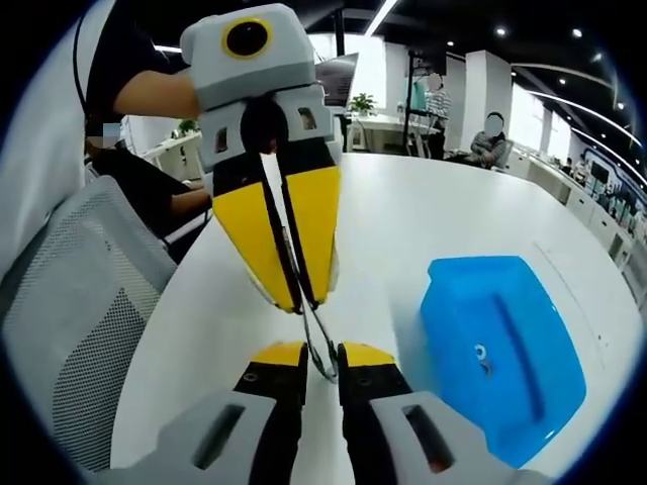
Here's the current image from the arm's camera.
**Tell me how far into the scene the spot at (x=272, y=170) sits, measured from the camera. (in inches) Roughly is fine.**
Roughly 19 inches.

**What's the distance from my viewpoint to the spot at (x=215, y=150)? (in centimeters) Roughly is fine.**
Roughly 9 centimeters.

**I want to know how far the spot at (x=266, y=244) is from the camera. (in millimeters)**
Roughly 66 millimeters.

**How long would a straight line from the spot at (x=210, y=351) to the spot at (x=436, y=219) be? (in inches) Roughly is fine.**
Roughly 13 inches.

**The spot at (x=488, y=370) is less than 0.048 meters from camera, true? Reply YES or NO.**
NO.

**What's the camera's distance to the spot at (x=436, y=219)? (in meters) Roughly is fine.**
Roughly 0.30 meters.

